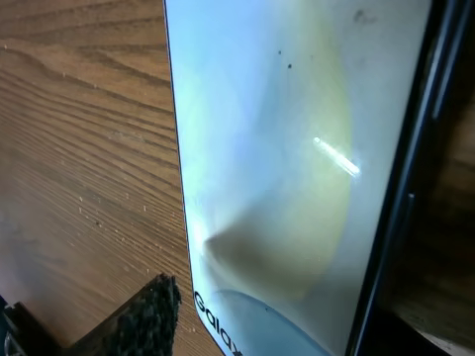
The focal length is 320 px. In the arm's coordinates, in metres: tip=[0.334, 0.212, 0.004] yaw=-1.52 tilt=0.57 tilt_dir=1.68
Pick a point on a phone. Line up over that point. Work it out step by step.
Phone: at (310, 77)
Where the gripper would land: (261, 294)
Offset right in the picture ≈ 0.009 m
Offset up in the picture ≈ 0.063 m
Picture right, in the arm's axes = (cos(yaw), sin(yaw)) = (cos(-1.52), sin(-1.52)) = (0.051, -0.999)
Picture up, in the arm's axes = (-sin(yaw), cos(yaw)) = (0.999, 0.051)
Move = offset right * picture right + offset up * picture up = 0.009 * (0.051, -0.999) + 0.063 * (0.999, 0.051) = (0.063, -0.006) m
Target = tip + move = (0.334, 0.212) + (0.063, -0.006) = (0.397, 0.206) m
Length of the move = sqrt(0.063^2 + (-0.006)^2) = 0.063 m
Lined up to begin with (within 0.02 m)? 0.063 >= 0.02, so no
